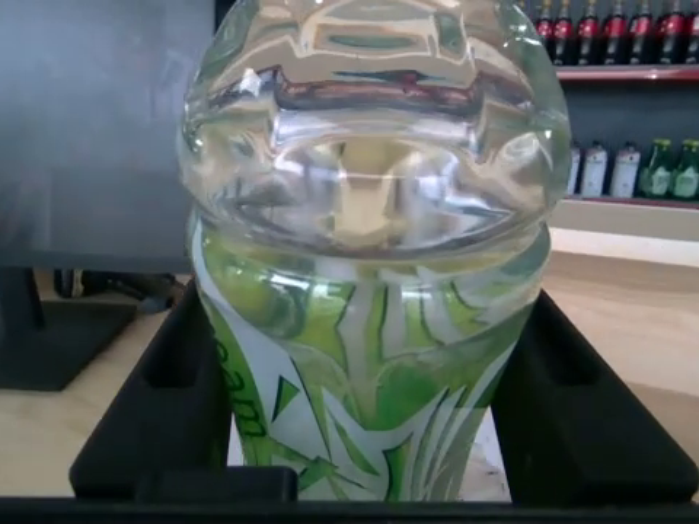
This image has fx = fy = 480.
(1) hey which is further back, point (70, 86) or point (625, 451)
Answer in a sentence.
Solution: That would be point (70, 86).
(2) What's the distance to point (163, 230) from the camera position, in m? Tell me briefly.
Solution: 0.451m from the camera.
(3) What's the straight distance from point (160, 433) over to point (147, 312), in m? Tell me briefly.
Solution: Best guess: 0.569m.
